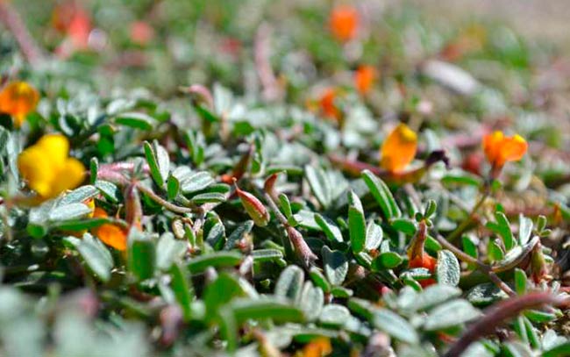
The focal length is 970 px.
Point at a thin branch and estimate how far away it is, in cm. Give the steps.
Location: (477, 264)
Edges: (436, 235), (516, 294)
Apparent span = √((516 − 436)² + (294 − 235)²) = 99 px
True span ≈ 2.1 cm
Distance = focal length × true span ÷ apparent span = 970 × 2.1 ÷ 99 = 20.6 cm
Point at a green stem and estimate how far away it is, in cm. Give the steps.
Location: (166, 202)
Edges: (137, 188), (195, 211)
Apparent span = √((195 − 137)² + (211 − 188)²) = 62 px
True span ≈ 1.3 cm
Distance = focal length × true span ÷ apparent span = 970 × 1.3 ÷ 62 = 20.3 cm
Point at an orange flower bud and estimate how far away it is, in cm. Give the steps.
Location: (421, 254)
Edges: (419, 223), (425, 286)
Apparent span = √((425 − 419)² + (286 − 223)²) = 63 px
True span ≈ 1.3 cm
Distance = focal length × true span ÷ apparent span = 970 × 1.3 ÷ 63 = 20.0 cm
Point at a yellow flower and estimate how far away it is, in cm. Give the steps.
Location: (50, 167)
Edges: (26, 148), (76, 186)
Apparent span = √((76 − 26)² + (186 − 148)²) = 63 px
True span ≈ 1.1 cm
Distance = focal length × true span ÷ apparent span = 970 × 1.1 ÷ 63 = 16.9 cm
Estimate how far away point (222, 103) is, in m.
0.25
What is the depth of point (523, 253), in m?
0.20
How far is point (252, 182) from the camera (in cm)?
22.6
